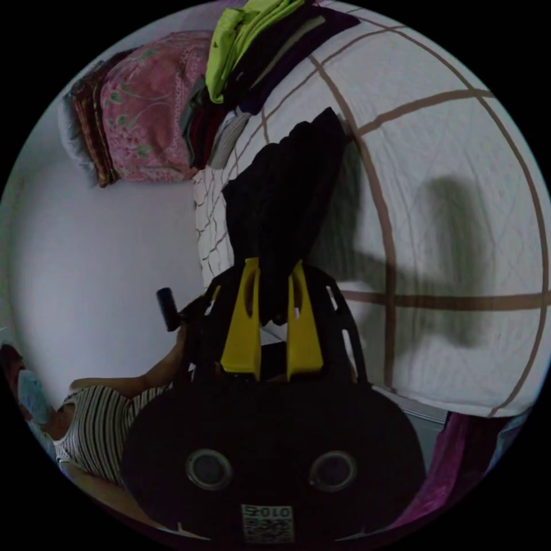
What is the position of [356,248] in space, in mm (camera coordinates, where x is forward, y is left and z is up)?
(168, -91, 37)

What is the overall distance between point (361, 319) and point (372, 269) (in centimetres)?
6.2

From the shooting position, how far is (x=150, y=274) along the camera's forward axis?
86.1 centimetres

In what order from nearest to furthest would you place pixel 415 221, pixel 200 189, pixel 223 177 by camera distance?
pixel 415 221, pixel 223 177, pixel 200 189

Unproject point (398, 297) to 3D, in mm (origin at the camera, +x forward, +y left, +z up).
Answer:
(132, -121, -16)

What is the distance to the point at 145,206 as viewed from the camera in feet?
2.653

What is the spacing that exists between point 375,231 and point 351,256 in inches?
1.65

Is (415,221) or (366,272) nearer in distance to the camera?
(415,221)

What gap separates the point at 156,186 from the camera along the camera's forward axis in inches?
32.73

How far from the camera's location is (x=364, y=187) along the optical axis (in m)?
0.139

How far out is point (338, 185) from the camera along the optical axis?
0.167m

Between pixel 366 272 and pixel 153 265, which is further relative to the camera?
pixel 153 265

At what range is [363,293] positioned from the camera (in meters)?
0.169

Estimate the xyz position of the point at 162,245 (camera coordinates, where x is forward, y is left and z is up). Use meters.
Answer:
(0.901, 0.762, 0.239)

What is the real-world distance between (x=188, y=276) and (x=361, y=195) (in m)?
1.109

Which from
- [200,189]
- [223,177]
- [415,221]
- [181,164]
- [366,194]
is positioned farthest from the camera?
[200,189]

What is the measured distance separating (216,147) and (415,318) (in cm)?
63.6

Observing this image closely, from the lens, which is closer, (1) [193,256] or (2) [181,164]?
(2) [181,164]

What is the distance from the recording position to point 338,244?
0.188 meters

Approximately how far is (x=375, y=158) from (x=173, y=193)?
1.254 m

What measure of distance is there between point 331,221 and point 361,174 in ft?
0.229

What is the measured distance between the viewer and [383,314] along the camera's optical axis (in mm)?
148

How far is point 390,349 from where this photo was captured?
0.468ft
